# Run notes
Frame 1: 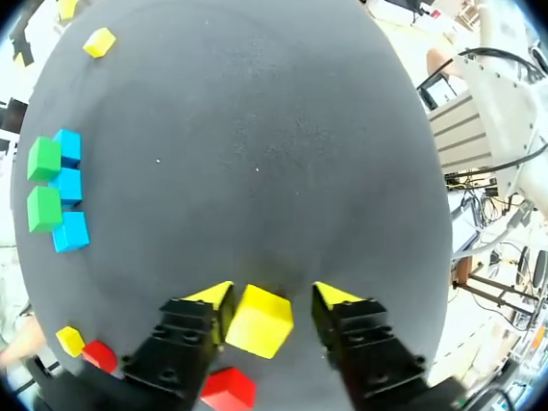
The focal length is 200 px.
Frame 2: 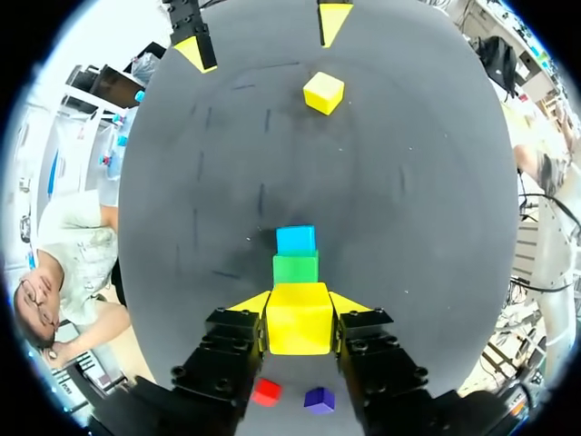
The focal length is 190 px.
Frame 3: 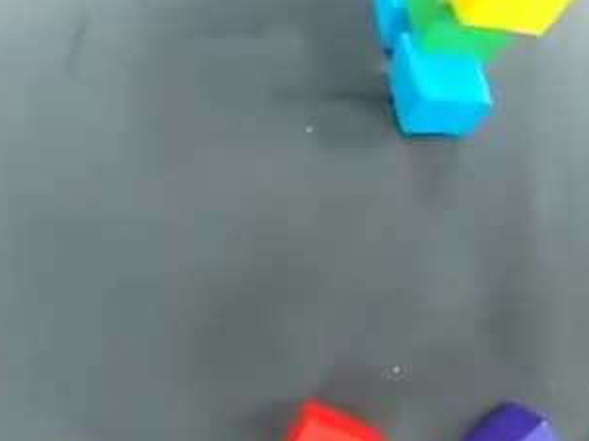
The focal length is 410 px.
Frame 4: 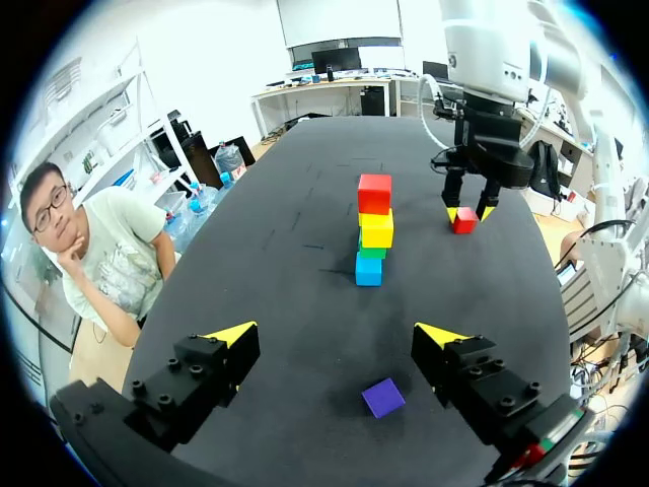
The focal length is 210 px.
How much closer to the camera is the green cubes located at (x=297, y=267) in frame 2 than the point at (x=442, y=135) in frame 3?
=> 3.6cm
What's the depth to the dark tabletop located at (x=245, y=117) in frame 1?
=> ~12.5cm
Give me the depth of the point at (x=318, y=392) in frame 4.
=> ~18.6cm
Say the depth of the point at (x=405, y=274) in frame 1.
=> ~12.0cm
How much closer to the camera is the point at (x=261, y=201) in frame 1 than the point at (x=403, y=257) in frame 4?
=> 15.7cm
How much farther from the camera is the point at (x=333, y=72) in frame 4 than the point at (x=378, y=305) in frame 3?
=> 173.0cm
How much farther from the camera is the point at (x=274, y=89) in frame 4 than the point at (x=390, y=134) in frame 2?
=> 187.0cm
